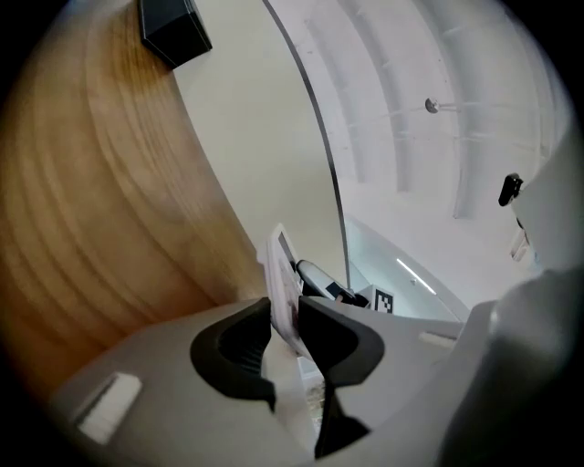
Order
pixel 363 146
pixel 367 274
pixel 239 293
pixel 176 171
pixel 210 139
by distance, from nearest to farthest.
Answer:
pixel 176 171, pixel 239 293, pixel 210 139, pixel 363 146, pixel 367 274

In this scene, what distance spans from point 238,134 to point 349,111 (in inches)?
159.46

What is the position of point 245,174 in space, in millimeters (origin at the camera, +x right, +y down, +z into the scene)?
(-100, -124, 281)

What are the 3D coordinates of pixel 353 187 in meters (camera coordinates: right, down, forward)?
(1.832, -1.274, 3.712)

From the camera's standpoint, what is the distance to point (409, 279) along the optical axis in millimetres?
2310

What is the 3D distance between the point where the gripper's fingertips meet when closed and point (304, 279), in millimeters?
88

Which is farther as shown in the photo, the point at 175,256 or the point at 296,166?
the point at 296,166

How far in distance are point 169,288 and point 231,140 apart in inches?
11.14

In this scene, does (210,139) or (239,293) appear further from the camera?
(210,139)

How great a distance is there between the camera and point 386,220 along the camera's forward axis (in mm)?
2255

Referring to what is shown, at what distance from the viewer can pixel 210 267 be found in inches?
6.00

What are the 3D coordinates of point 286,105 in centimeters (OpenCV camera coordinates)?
(-1.0, -26.6, 23.1)

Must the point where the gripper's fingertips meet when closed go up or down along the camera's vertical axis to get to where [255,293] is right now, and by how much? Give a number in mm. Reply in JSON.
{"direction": "down", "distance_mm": 68}

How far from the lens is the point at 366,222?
249.3cm

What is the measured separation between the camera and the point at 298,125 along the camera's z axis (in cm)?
25.6

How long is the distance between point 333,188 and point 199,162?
30.7 centimetres

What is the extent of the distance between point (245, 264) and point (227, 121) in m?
0.30

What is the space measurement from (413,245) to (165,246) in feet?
7.99

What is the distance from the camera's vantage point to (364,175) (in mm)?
3396

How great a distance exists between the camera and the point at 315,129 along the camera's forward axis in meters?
0.27

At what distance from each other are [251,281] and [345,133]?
4396 mm

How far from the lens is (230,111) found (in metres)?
0.21

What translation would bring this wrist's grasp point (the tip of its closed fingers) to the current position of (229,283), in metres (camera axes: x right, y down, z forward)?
(-0.095, 0.021, 0.069)

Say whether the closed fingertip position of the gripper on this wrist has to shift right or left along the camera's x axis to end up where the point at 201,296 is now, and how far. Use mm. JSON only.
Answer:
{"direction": "left", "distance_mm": 97}

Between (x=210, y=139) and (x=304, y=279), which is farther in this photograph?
(x=210, y=139)

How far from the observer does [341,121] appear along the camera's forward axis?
3.09 m

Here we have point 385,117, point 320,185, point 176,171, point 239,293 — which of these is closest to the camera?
point 176,171
